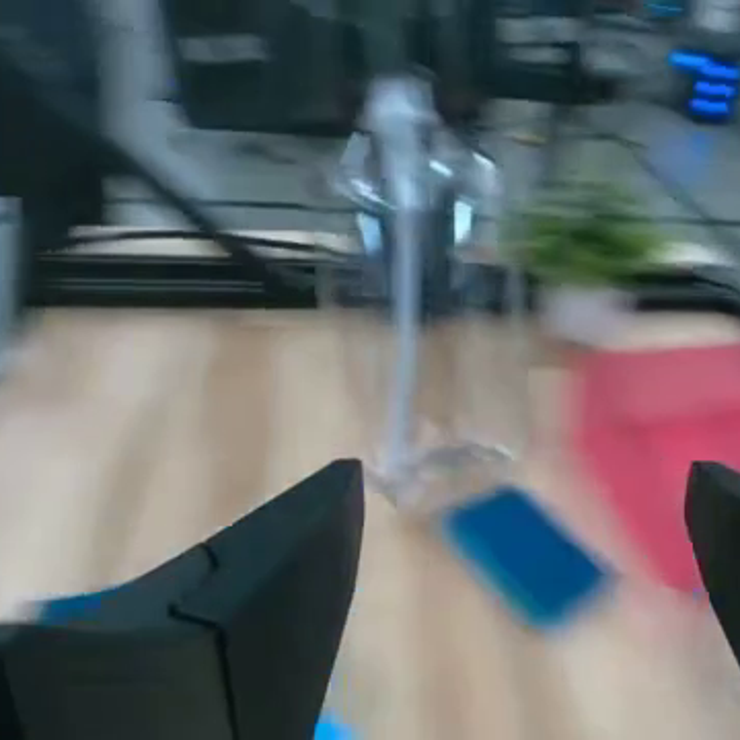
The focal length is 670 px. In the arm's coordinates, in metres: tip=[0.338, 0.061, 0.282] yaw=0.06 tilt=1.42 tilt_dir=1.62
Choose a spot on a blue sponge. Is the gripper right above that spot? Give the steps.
Blue sponge: pixel (529, 558)
Spot straight below the gripper: below the image
Offset right in the image ≈ 0.046 m
Offset up in the image ≈ 0.239 m
Image right, in the arm's axes = (cos(yaw), sin(yaw)) = (cos(0.06), sin(0.06)) = (0.998, 0.060)
Image up, in the arm's axes = (-sin(yaw), cos(yaw)) = (-0.060, 0.998)
Move = offset right × image right + offset up × image up = 0.046 × (0.998, 0.060) + 0.239 × (-0.060, 0.998) = (0.032, 0.241) m
Target = tip + move = (0.338, 0.061) + (0.032, 0.241) = (0.370, 0.302) m
Distance to move = √(0.032² + 0.241²) = 0.243 m
Lined up (within 0.02 m)? 0.243 ≥ 0.02, so no
